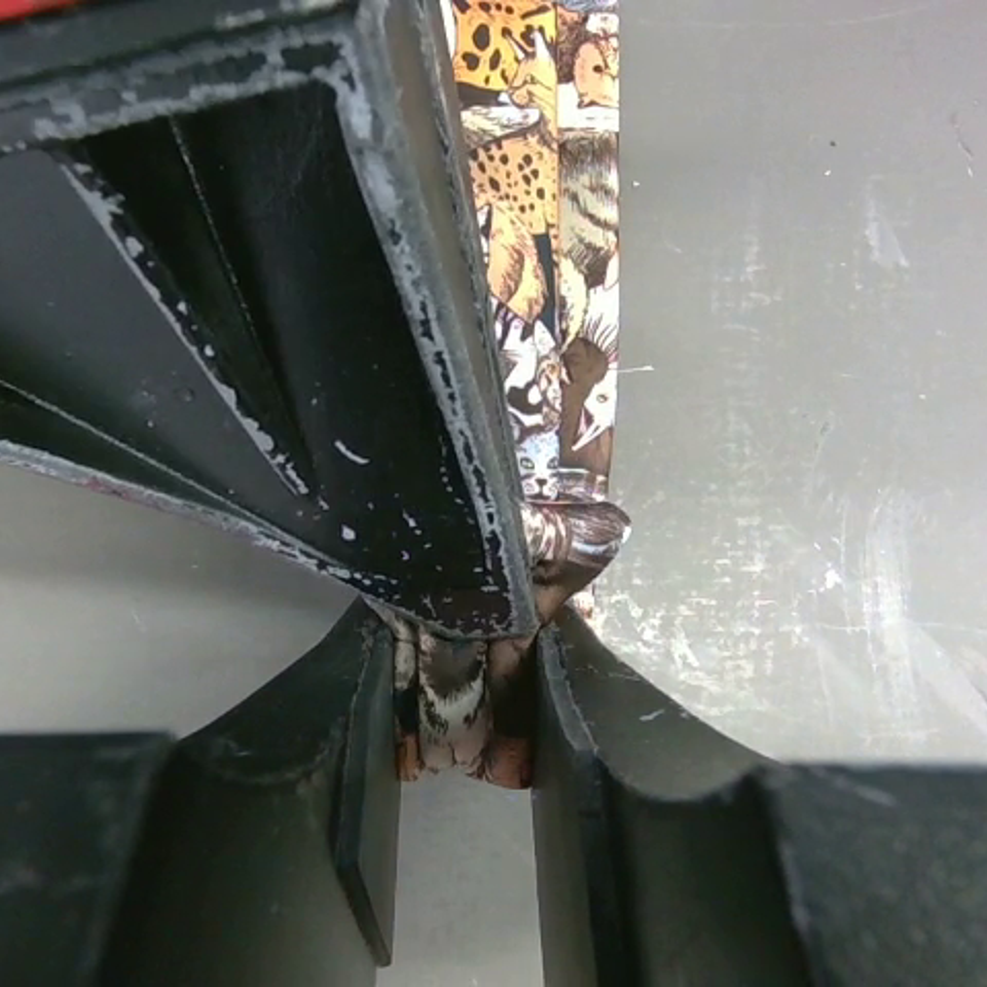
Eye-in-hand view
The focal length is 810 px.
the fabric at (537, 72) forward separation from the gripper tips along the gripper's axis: 6.8 cm.
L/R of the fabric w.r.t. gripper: Right.
